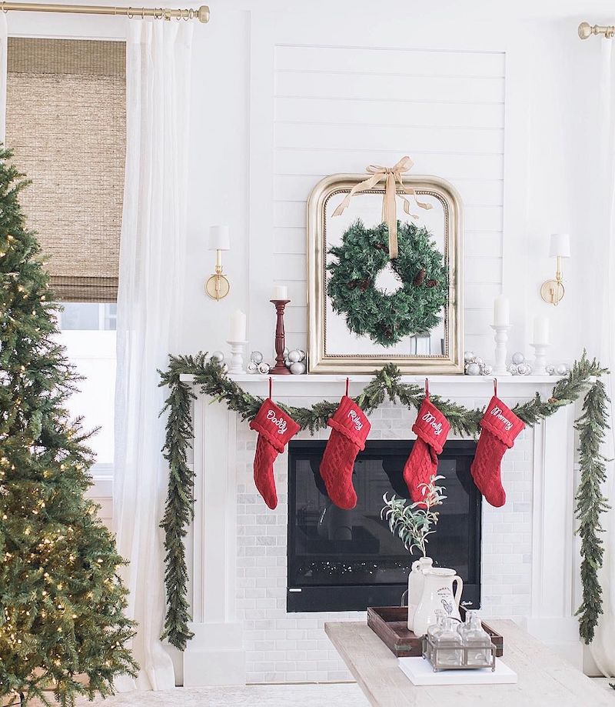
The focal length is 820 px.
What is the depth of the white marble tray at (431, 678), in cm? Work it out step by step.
Edge pixels: (401, 672), (514, 672)
Real size ≈ 29.5 cm
Size in pixels = 514 − 401 = 113 px
Depth = focal length × real size ÷ size in pixels = 820 × 29.5 ÷ 113 = 214.1 cm
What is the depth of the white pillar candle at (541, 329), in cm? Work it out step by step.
Edge pixels: (542, 317), (540, 345)
Real size ≈ 11.7 cm
Size in pixels = √((542 − 540)² + (345 − 317)²) = 28 px
Depth = focal length × real size ÷ size in pixels = 820 × 11.7 ÷ 28 = 342.6 cm
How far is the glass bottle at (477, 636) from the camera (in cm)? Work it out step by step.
Edge pixels: (472, 610), (480, 668)
Real size ≈ 15.4 cm
Size in pixels = √((480 − 472)² + (668 − 610)²) = 59 px
Depth = focal length × real size ÷ size in pixels = 820 × 15.4 ÷ 59 = 214.0 cm
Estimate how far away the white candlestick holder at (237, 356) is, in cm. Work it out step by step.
Edge pixels: (237, 342), (237, 374)
Real size ≈ 12.9 cm
Size in pixels = 374 − 342 = 32 px
Depth = focal length × real size ÷ size in pixels = 820 × 12.9 ÷ 32 = 330.6 cm
